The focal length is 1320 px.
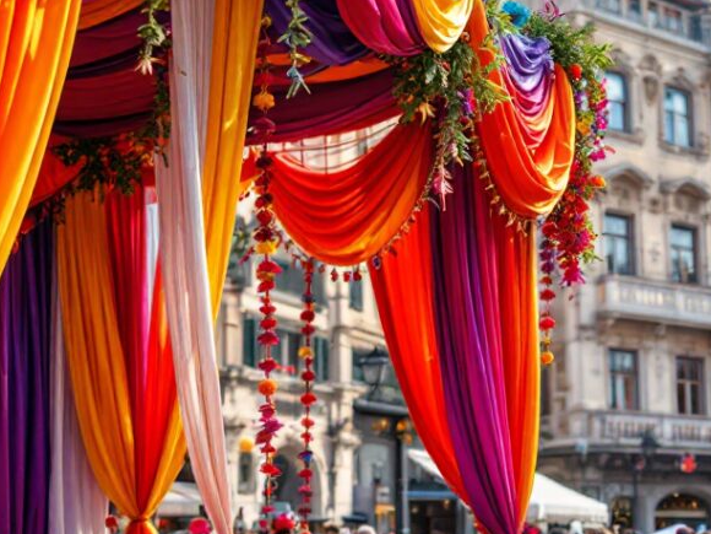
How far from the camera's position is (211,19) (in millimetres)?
6467

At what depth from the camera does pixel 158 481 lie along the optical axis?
8.71 metres

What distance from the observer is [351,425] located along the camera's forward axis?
30322mm

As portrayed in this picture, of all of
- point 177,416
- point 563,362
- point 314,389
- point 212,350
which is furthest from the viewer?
point 563,362

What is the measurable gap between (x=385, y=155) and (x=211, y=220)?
2.38m

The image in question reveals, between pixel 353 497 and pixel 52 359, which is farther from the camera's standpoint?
pixel 353 497

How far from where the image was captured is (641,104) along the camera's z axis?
38.5 m

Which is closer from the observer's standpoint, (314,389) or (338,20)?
(338,20)

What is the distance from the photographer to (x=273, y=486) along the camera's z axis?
9200 millimetres

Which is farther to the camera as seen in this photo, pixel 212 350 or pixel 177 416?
pixel 177 416

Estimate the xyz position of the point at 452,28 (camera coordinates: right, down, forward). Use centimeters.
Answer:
(53, -129, 728)

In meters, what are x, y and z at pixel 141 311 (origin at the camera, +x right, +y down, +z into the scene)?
(-1.49, 0.31, 9.15)

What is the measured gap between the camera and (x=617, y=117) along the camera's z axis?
38.3 meters

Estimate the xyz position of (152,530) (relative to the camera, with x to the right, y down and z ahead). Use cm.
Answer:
(-136, 177, 873)

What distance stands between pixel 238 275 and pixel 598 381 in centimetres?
1381

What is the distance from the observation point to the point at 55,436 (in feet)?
29.4

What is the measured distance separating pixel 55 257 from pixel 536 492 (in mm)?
16386

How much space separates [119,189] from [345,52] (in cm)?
243

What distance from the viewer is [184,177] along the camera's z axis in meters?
6.21

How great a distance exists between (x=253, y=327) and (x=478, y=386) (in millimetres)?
20068

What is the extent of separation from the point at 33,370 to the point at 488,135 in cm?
350

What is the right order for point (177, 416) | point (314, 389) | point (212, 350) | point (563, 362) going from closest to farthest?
point (212, 350)
point (177, 416)
point (314, 389)
point (563, 362)

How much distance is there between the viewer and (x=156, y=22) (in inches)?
251
